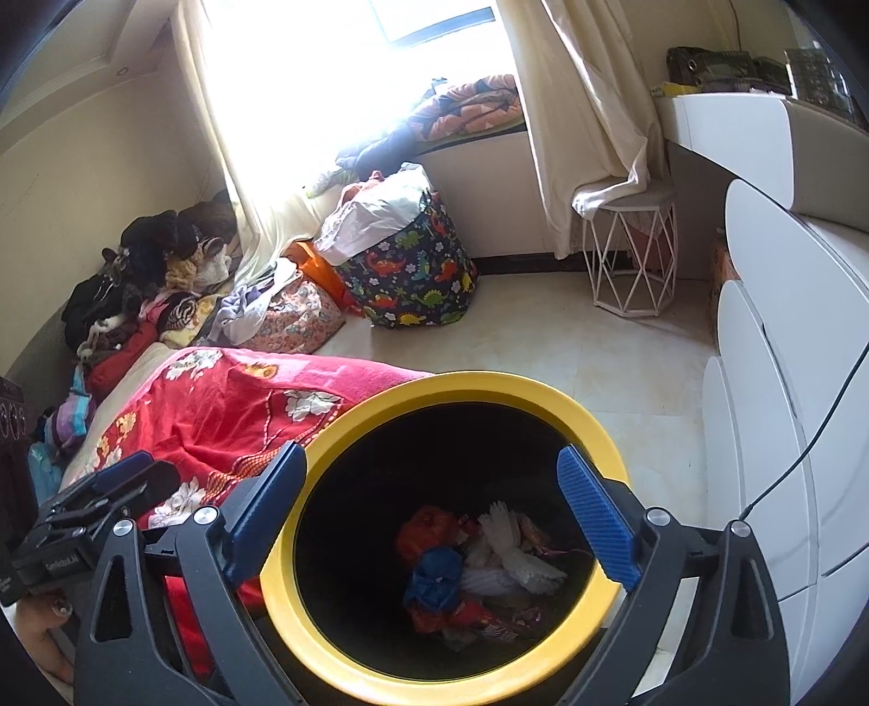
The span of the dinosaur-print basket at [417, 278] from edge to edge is 0.5 meters.
